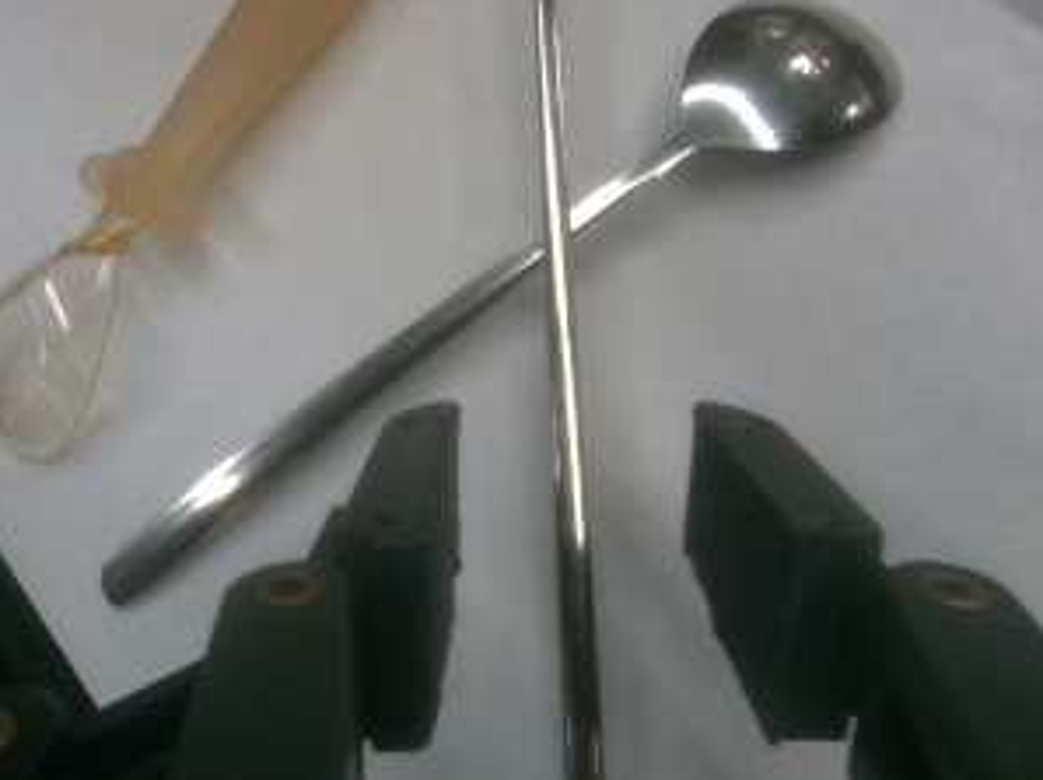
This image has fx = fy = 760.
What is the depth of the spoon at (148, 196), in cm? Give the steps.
Physical span ≈ 2.3 cm
Endpoints: (92, 160), (189, 223)
Span in pixels = √((189 - 92)² + (223 - 160)²) = 116 px
Distance from the camera = focal length × physical span / span in pixels = 760 × 2.3 / 116 = 15.1 cm
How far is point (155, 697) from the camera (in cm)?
6.5
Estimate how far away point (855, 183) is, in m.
0.147
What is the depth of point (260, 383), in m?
0.145
